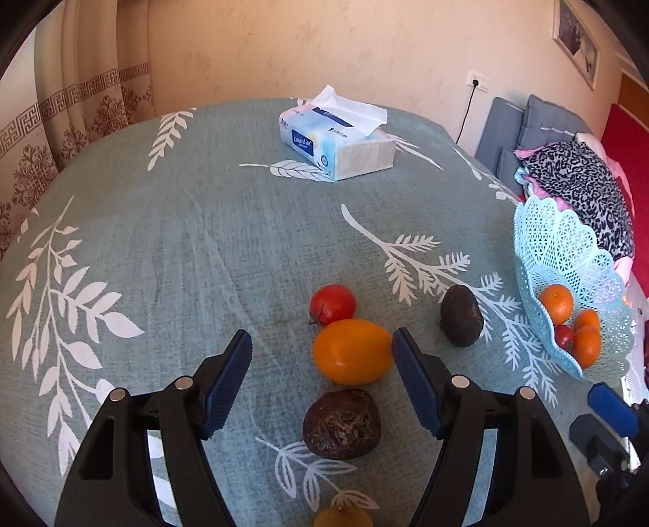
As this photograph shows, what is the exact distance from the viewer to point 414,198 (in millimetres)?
250

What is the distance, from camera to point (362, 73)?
2.652 ft

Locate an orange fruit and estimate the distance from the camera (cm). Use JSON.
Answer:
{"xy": [351, 350], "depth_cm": 11.7}

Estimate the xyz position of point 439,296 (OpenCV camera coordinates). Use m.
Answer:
(0.090, 0.022, 0.176)

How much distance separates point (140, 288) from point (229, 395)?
126 mm

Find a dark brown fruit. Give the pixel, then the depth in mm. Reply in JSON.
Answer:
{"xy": [342, 423], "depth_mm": 100}

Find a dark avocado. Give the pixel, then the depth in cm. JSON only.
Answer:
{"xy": [461, 315], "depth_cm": 13.9}

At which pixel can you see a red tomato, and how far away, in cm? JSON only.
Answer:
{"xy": [332, 303], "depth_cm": 14.1}

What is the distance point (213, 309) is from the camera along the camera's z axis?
15.2 cm

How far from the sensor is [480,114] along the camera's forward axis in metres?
1.02

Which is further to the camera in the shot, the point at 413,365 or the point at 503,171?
the point at 503,171

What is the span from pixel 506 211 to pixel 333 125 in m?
0.25

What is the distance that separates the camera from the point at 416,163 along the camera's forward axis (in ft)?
1.00

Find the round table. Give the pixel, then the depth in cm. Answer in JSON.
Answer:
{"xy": [182, 227], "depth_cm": 19.0}

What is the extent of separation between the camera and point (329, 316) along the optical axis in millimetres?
140

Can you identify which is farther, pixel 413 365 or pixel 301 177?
pixel 301 177

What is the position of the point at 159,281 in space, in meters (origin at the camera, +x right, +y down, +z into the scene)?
(-0.121, 0.010, 0.157)

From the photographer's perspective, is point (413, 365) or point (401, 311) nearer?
point (413, 365)

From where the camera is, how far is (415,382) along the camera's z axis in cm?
8.5

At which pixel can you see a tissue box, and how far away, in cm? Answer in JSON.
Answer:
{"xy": [337, 141], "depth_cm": 22.2}

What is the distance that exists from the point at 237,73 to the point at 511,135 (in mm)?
1482

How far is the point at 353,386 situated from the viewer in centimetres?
13.1

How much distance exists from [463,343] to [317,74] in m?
1.05
